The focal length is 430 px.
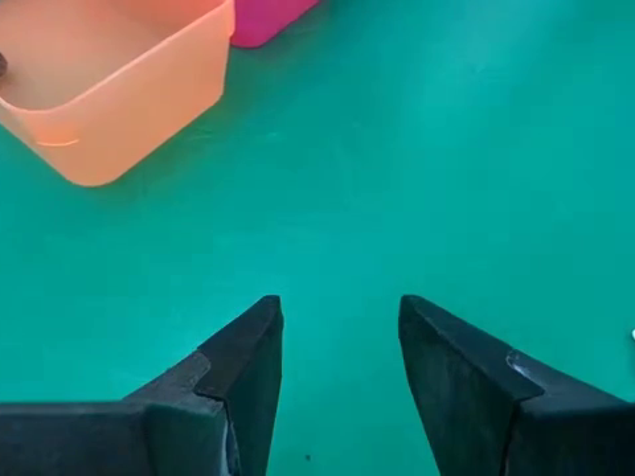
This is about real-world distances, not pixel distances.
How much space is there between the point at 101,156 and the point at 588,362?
0.264 metres

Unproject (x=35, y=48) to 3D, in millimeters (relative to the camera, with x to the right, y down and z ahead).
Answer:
(-182, -122, 266)

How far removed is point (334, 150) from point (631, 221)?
186mm

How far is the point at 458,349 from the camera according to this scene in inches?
2.99

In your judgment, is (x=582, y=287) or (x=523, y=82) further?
(x=523, y=82)

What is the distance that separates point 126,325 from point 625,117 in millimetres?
353

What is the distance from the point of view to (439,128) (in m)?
0.283

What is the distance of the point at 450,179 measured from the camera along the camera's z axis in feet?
0.864

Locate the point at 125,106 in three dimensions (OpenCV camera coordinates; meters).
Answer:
(-0.090, -0.061, 0.195)

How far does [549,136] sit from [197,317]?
0.834 ft

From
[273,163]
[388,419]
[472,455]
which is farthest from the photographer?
[273,163]

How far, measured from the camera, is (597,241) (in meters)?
0.255

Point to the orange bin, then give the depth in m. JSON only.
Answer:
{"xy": [99, 93], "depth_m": 0.177}

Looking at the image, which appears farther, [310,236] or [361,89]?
[361,89]

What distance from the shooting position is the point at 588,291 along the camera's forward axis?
0.779 feet

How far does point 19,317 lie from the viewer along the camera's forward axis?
192mm

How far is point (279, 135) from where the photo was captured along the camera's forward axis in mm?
262

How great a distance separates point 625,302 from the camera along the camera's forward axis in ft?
0.779
